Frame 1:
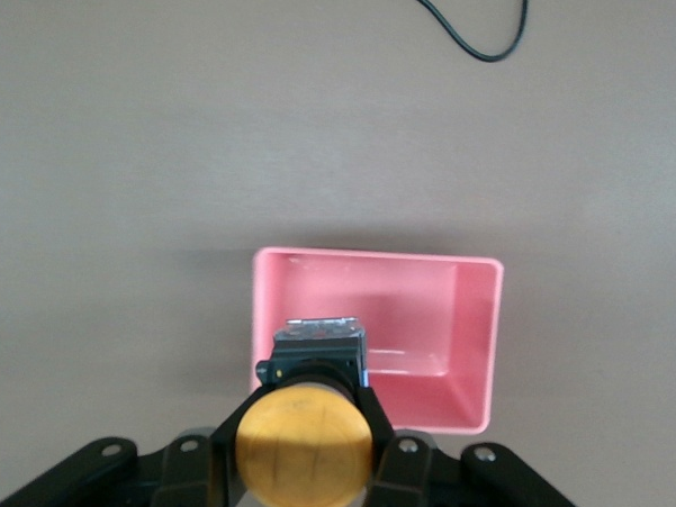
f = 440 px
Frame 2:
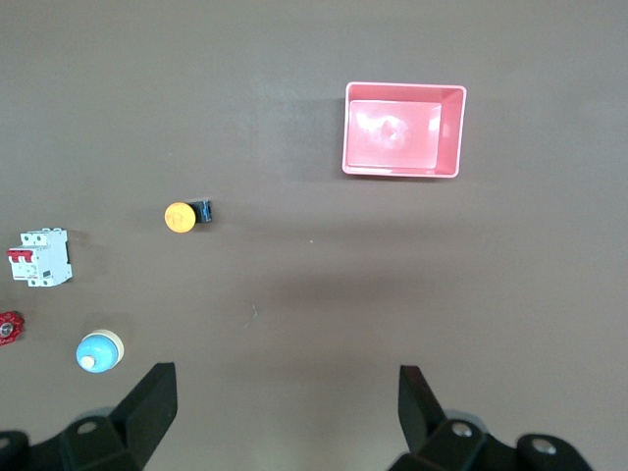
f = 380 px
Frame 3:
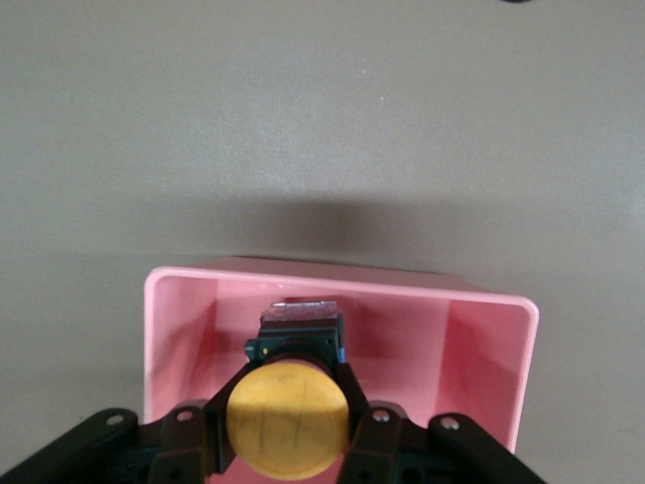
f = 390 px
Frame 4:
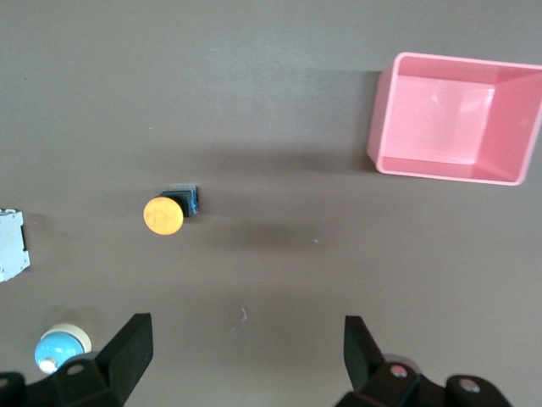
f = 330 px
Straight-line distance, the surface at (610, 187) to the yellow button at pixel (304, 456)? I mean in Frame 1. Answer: approximately 310mm
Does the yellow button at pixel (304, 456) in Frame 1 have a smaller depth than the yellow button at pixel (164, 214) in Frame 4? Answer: yes
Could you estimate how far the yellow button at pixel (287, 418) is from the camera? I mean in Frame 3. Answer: approximately 115mm
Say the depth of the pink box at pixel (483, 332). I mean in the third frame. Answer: approximately 175mm
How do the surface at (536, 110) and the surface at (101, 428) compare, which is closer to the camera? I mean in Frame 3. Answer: the surface at (101, 428)
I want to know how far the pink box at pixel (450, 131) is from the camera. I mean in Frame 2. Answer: approximately 486mm
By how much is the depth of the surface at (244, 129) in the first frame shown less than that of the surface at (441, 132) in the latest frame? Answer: 58mm
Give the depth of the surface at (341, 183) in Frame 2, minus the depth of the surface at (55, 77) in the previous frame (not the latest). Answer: 348mm
